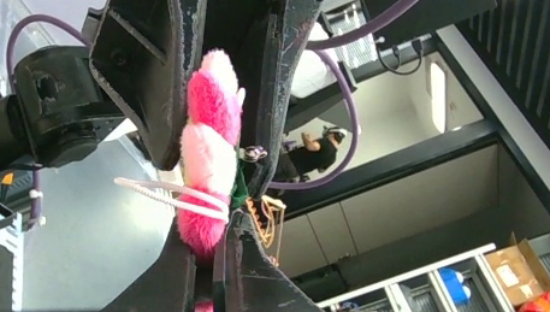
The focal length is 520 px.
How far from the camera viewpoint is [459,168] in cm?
429.7

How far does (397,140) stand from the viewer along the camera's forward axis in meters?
4.523

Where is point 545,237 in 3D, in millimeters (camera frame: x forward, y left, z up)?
(3886, -1891, -578)

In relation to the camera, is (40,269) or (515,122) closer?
(40,269)

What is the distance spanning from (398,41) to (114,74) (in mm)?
835

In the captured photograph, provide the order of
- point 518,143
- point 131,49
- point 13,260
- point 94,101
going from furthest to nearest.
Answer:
point 518,143 > point 13,260 > point 94,101 > point 131,49

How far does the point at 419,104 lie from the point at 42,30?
433.3 centimetres

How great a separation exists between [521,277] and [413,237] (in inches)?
41.99

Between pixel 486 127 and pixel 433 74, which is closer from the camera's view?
pixel 486 127

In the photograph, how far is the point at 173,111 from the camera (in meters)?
0.151

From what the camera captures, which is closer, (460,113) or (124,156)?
(124,156)

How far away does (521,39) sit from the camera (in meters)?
3.980

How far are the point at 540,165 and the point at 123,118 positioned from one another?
4.231 m

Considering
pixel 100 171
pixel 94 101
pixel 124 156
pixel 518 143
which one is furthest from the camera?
pixel 518 143

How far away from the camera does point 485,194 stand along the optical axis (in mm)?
4431

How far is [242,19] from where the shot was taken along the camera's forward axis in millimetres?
201

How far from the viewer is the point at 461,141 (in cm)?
427.3

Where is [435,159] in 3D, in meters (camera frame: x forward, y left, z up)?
(4.229, -1.232, -0.028)

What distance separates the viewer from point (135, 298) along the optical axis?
8.6 centimetres

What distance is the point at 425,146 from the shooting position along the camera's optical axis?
4298 millimetres

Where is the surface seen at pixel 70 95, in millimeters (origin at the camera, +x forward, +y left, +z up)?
(381, 156, 46)

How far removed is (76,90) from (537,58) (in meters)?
4.101

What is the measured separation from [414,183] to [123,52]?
4.262 m
